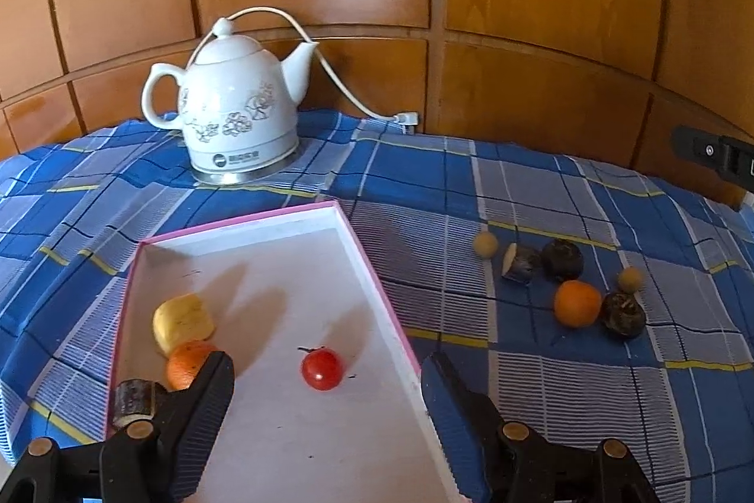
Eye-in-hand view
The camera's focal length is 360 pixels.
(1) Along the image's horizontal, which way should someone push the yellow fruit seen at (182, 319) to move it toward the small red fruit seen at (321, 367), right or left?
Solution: right
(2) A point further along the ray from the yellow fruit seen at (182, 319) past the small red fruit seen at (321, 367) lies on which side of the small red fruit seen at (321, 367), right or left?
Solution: right
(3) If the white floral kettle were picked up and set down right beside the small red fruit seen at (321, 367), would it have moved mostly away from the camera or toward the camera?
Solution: toward the camera
